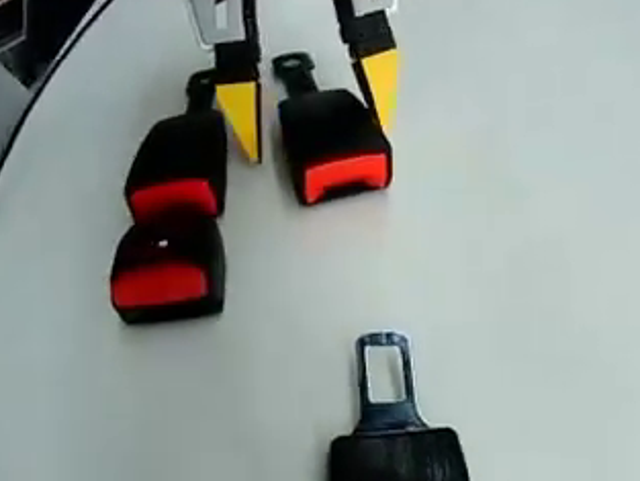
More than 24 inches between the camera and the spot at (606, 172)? No.
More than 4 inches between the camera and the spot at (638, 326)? Yes.
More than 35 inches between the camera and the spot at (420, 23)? No.
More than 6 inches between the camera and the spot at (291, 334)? Yes.
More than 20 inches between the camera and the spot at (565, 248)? No.
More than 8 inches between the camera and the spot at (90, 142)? Yes.
